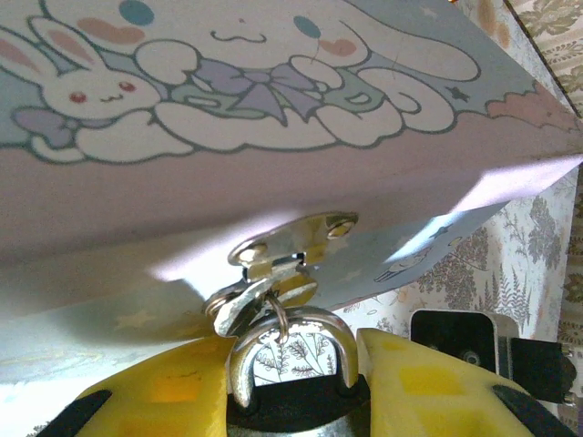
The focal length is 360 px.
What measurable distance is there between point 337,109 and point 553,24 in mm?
533

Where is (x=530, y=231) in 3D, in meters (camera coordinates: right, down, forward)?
(0.305, 0.016, 0.455)

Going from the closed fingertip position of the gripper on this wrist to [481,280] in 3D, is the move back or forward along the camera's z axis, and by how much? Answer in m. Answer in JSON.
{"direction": "forward", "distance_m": 0.283}

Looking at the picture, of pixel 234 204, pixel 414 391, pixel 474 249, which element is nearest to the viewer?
pixel 234 204

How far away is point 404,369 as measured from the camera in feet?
0.23

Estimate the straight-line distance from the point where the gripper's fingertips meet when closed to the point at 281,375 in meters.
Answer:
0.14

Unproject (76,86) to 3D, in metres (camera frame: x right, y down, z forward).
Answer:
(-0.028, -0.017, 0.045)

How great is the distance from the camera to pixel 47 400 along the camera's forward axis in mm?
150

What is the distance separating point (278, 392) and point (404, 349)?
0.096 feet

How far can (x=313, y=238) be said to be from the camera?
2.38 inches

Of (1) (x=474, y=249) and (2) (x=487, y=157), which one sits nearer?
(2) (x=487, y=157)

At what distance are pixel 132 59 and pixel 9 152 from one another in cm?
2.1

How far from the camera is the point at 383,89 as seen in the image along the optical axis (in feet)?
0.22

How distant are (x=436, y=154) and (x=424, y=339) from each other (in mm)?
137

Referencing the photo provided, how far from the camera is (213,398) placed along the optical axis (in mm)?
62

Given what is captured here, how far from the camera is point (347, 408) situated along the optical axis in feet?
0.23

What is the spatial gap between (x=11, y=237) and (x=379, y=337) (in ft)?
0.24

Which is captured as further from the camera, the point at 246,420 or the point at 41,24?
the point at 246,420

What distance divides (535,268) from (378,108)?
51.0 centimetres

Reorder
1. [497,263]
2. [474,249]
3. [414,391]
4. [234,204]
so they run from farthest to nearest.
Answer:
1. [497,263]
2. [474,249]
3. [414,391]
4. [234,204]

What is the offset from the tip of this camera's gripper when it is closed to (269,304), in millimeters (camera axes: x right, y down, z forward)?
(-7, -17, -22)

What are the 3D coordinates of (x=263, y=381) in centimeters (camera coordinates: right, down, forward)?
(-1.9, 9.9, 21.6)

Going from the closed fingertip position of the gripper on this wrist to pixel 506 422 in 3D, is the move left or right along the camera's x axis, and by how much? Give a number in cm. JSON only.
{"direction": "right", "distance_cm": 3.0}

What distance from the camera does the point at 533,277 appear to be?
1.513 feet

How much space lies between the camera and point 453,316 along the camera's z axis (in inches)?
6.49

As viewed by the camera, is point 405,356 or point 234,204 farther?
point 405,356

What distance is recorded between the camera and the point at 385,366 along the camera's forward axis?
0.07 m
